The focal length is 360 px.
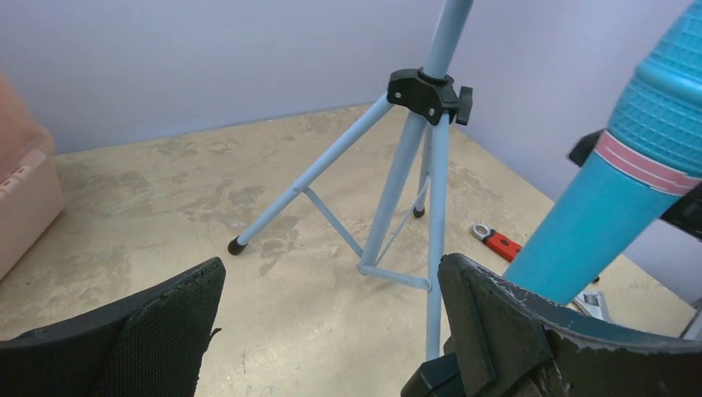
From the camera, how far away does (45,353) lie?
0.060 meters

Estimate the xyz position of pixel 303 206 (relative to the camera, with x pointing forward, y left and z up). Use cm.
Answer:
(56.1, 8.3, -0.7)

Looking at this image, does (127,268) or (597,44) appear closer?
(127,268)

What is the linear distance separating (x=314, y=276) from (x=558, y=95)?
566 mm

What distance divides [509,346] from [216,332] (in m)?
0.377

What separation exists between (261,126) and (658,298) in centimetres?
74.7

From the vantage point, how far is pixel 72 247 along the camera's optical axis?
0.431m

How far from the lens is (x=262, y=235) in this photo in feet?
1.650

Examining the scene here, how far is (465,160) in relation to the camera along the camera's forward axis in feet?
2.471

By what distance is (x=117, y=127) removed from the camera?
1.911ft

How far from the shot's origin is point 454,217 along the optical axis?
2.011 ft

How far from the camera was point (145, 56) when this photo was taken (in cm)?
54.5

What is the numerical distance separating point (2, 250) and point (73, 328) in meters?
0.423

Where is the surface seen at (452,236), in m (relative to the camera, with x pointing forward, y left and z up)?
(0.575, -0.155, -0.057)

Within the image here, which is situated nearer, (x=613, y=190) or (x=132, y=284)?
(x=613, y=190)

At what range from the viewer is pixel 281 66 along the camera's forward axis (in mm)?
692

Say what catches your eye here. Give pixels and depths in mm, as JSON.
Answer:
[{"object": "microphone", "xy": [613, 208], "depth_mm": 140}, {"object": "tripod", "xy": [398, 180], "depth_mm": 352}]
